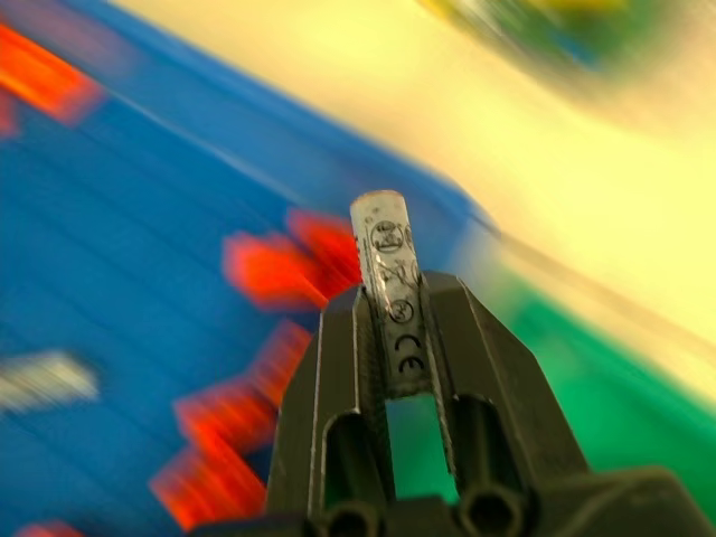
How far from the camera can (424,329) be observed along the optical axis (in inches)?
3.52

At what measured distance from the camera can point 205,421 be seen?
17.5 centimetres

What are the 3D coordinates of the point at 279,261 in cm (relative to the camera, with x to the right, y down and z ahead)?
(-3.3, -0.3, 19.9)

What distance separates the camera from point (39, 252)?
0.190 metres

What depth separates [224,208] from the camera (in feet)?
0.688

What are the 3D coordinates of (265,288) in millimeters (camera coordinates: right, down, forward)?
(-39, 9, 196)

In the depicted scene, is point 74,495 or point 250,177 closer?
point 74,495

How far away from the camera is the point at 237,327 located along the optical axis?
0.191 m

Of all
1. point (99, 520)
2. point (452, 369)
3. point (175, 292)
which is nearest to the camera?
point (452, 369)

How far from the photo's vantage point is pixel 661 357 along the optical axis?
0.761ft

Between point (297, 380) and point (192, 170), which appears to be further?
point (192, 170)

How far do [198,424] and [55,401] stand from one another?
0.185 feet

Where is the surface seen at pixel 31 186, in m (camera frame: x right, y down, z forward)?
(-0.147, -0.038, 0.200)

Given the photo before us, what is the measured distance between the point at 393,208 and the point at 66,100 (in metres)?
0.203

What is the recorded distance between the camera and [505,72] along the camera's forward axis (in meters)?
0.275

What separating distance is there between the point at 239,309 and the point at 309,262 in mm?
37

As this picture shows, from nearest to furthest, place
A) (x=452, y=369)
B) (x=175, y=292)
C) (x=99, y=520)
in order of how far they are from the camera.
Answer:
(x=452, y=369) < (x=99, y=520) < (x=175, y=292)

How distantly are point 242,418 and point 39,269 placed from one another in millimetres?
109

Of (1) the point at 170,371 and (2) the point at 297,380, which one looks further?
(1) the point at 170,371

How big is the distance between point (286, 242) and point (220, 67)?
0.283 ft

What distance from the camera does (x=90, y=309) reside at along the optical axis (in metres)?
0.186

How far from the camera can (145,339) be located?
185 millimetres

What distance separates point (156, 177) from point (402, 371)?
0.573 ft
